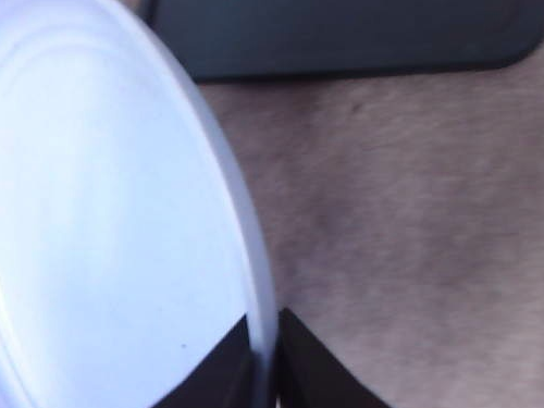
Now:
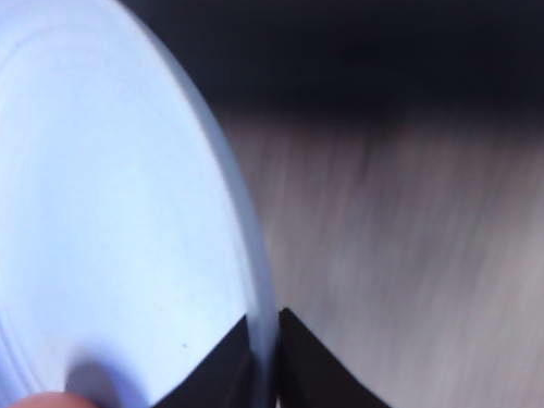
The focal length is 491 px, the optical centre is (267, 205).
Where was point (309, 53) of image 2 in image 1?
[325, 22]
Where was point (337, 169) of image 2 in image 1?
[341, 103]
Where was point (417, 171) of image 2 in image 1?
[401, 96]
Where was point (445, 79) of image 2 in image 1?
[424, 28]
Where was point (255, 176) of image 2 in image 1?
[272, 118]
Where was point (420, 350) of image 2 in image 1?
[399, 232]
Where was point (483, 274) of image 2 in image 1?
[449, 163]
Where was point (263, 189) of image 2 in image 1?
[279, 127]
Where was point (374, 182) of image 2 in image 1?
[369, 109]
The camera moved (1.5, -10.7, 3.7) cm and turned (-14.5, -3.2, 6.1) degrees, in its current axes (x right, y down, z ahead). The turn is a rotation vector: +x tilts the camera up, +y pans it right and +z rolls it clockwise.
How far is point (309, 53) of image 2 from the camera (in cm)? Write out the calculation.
Same point in image 1: (325, 22)
Lens distortion: small
With the camera's turn undone = (325, 22) rotated by (14.5, 3.2, -6.1) degrees = (333, -148)
Shift in y = -148 - 53 = -201 px
Pixels from centre = -148 - 205 = -353 px
Depth = (focal length * move down - pixels from centre * move ahead) / shift = (491 * (-10.7) - (-353) * 3.7) / (-201) = (-5253.7 - (-1306.1)) / (-201) = -3947.6 / (-201) = 19.6 cm
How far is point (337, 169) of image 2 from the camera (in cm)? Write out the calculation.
Same point in image 1: (341, 103)
Lens distortion: small
With the camera's turn undone = (341, 103) rotated by (14.5, 3.2, -6.1) degrees = (358, -49)
Shift in y = -49 - 169 = -218 px
Pixels from centre = -49 - 205 = -254 px
Depth = (focal length * move down - pixels from centre * move ahead) / shift = (491 * (-10.7) - (-254) * 3.7) / (-218) = (-5253.7 - (-939.8)) / (-218) = -4313.9 / (-218) = 19.8 cm
